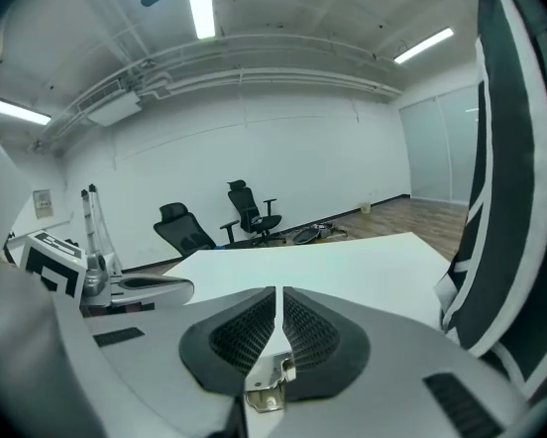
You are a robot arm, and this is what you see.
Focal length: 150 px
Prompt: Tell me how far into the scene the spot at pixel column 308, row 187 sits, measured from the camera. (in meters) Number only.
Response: 2.763

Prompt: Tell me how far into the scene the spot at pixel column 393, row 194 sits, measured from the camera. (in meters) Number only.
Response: 3.277

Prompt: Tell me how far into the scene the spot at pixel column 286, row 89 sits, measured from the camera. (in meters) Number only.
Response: 2.299

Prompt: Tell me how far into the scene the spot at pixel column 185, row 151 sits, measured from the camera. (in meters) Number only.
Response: 2.173

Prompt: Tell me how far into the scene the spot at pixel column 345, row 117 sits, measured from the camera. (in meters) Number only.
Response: 2.639

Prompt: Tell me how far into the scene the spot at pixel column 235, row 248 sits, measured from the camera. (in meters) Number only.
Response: 1.535

